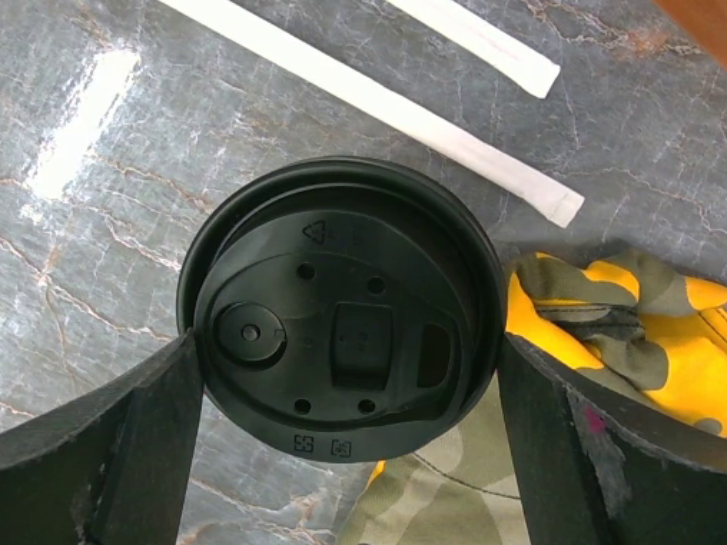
I want to know how far the surface at [72, 281] is from the camera.
A. 9.8 inches
B. 19.9 inches
C. 82.4 inches
D. 40.5 inches
Answer: A. 9.8 inches
I want to know how far the surface at [606, 279] is from the camera.
A. 1.9 inches
B. 8.7 inches
C. 5.2 inches
D. 3.1 inches
Answer: B. 8.7 inches
I want to know how far the surface at [259, 233] is from the camera.
A. 11.7 inches
B. 1.1 inches
C. 2.4 inches
D. 5.3 inches
Answer: D. 5.3 inches
